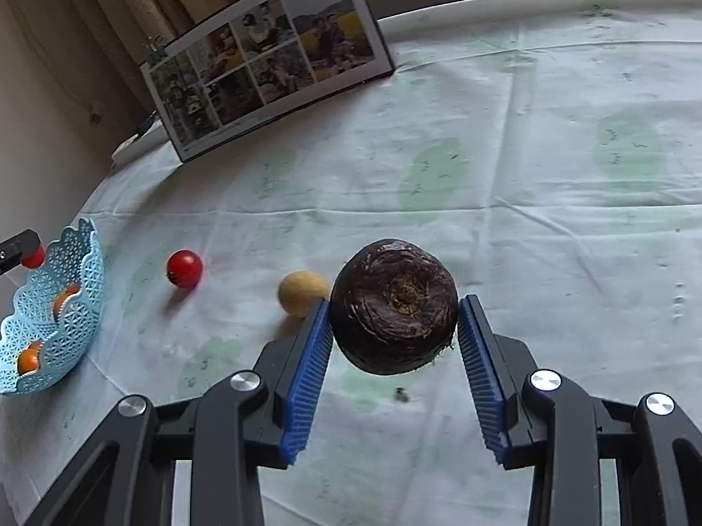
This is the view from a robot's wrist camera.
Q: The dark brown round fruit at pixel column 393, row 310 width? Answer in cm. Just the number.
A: 4.1
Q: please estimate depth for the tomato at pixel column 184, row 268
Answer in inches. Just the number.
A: 9.9
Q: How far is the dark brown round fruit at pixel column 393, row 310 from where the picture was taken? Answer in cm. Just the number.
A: 11.0
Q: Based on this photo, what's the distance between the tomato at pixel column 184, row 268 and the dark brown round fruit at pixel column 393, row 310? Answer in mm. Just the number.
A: 207
